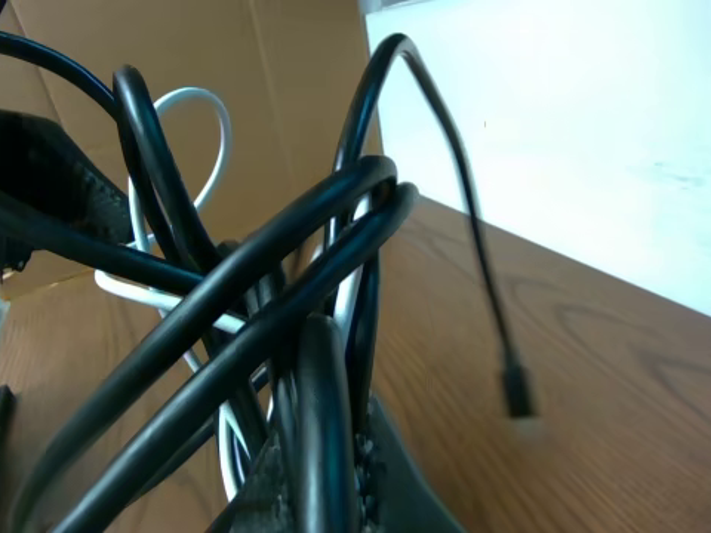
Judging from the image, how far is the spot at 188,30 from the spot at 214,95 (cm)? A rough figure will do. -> 12 cm
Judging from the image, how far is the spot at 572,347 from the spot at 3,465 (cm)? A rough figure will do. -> 61 cm
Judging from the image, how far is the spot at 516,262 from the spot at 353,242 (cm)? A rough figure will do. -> 64 cm
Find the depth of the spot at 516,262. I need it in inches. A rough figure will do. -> Roughly 27 in.
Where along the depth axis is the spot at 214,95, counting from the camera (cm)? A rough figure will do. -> Looks like 89 cm.
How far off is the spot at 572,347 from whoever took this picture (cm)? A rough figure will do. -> 52 cm or so.
